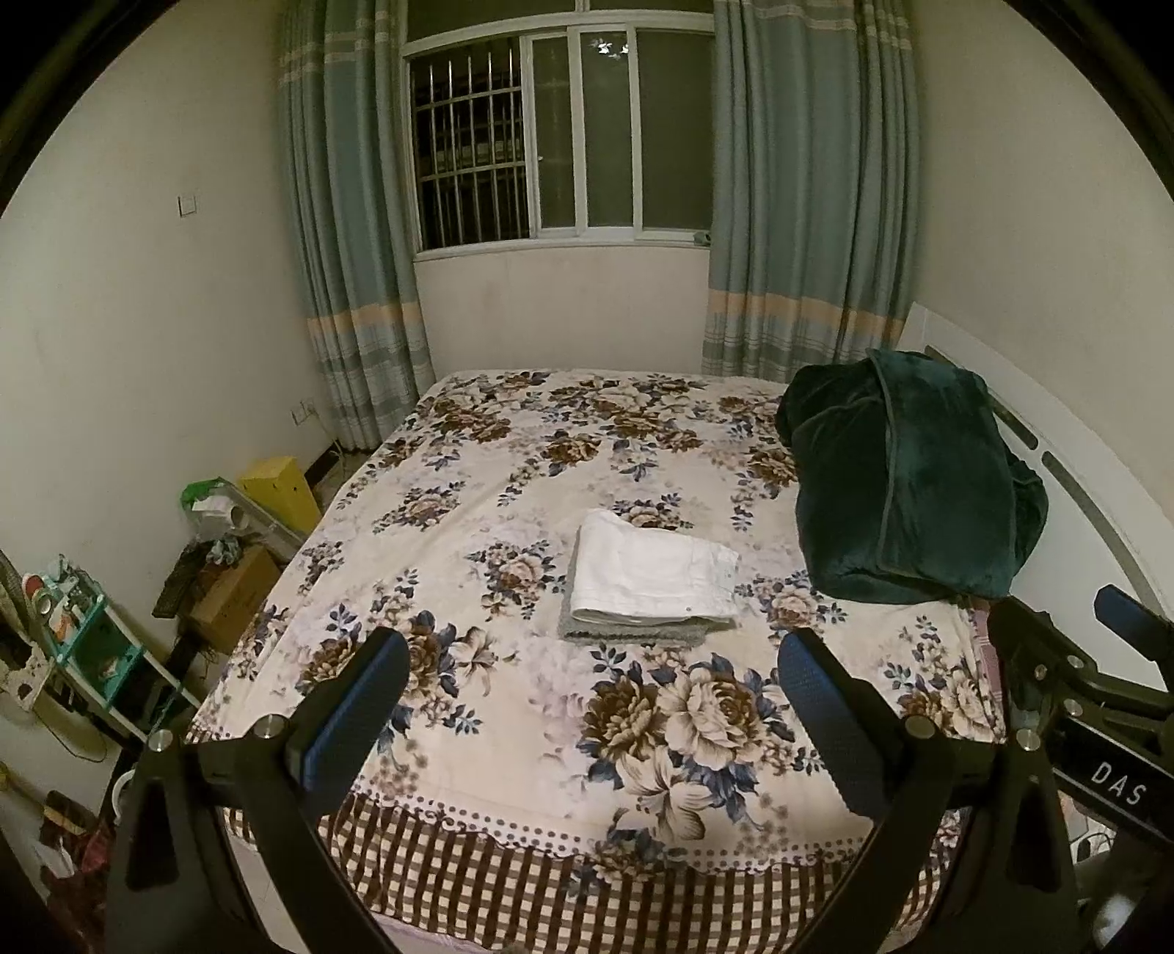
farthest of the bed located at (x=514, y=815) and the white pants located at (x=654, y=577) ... The white pants.
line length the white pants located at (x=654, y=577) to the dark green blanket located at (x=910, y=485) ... 0.560 m.
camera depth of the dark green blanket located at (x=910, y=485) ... 0.743 m.
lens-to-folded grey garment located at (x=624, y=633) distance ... 0.741 m.
